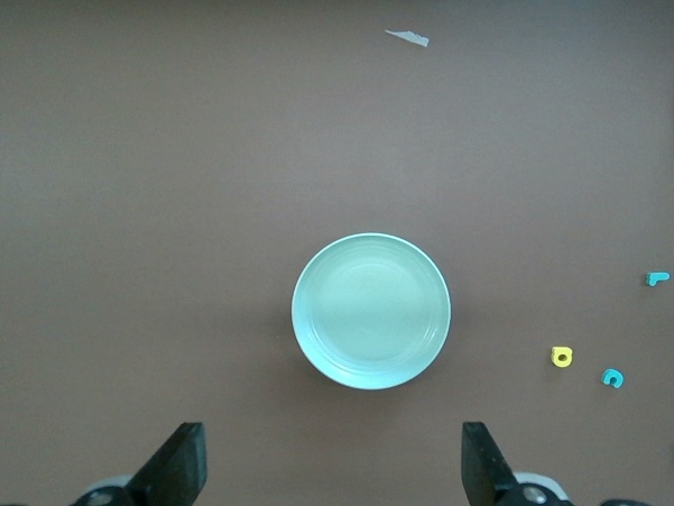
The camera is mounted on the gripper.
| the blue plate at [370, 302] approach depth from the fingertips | 39.8 cm |
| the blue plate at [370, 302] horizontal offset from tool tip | Right by 2.0 cm |
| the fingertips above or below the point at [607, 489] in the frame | Above |
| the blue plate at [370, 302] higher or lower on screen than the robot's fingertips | Higher |
